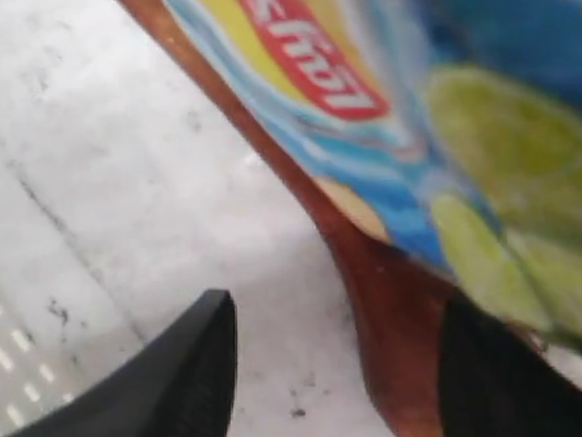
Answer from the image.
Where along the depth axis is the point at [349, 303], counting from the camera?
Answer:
15.5 centimeters
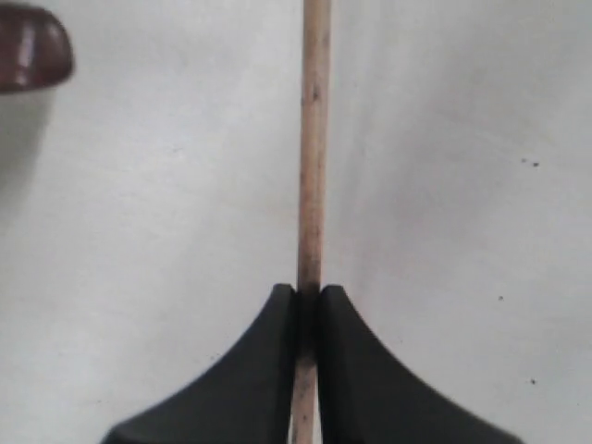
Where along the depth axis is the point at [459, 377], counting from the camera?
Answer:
19.8 centimeters
